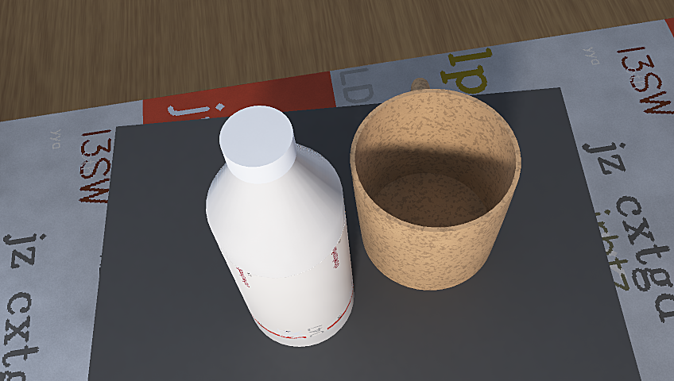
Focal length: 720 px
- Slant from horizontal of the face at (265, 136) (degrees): 0
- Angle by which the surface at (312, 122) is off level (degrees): 0
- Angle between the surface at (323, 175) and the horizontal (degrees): 61
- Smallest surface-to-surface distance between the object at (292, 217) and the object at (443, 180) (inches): 0.5
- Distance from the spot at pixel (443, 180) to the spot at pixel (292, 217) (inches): 7.3
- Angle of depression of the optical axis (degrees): 60
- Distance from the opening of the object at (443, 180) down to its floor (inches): 3.3
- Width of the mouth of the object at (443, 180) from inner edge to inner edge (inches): 3.4
